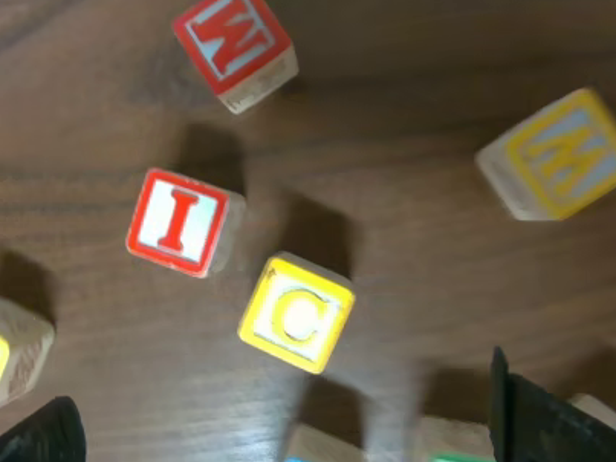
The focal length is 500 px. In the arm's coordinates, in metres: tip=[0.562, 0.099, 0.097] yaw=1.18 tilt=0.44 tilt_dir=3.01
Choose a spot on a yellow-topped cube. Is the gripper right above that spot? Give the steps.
Yellow-topped cube: at (300, 306)
Spot straight below the gripper: (299, 355)
Error right in the image ≈ 0.000 m
Error up in the image ≈ 0.016 m
Image right, in the arm's axes = (cos(yaw), sin(yaw)) = (cos(1.18), sin(1.18)) = (0.381, 0.925)
Image up, in the arm's axes = (-sin(yaw), cos(yaw)) = (-0.925, 0.381)
Move = error right · image right + error up · image up = 0.000 · (0.381, 0.925) + 0.016 · (-0.925, 0.381) = (-0.015, 0.006) m
Goal = tip + move = (0.562, 0.099) + (-0.015, 0.006) = (0.547, 0.105) m
Distance to move = √((-0.015)² + 0.006²) = 0.016 m
Lined up (within 0.02 m)? 0.016 < 0.02, so yes
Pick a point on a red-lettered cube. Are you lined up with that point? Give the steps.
Red-lettered cube: at (228, 31)
Spot straight below the gripper: (299, 355)
Error right in the image ≈ -0.023 m
Error up in the image ≈ 0.106 m
Image right, in the arm's axes = (cos(yaw), sin(yaw)) = (cos(1.18), sin(1.18)) = (0.381, 0.925)
Image up, in the arm's axes = (-sin(yaw), cos(yaw)) = (-0.925, 0.381)
Move = error right · image right + error up · image up = -0.023 · (0.381, 0.925) + 0.106 · (-0.925, 0.381) = (-0.107, 0.019) m
Goal = tip + move = (0.562, 0.099) + (-0.107, 0.019) = (0.455, 0.118) m
Distance to move = √((-0.107)² + 0.019²) = 0.109 m
Lined up (within 0.02 m)? 0.109 ≥ 0.02, so no
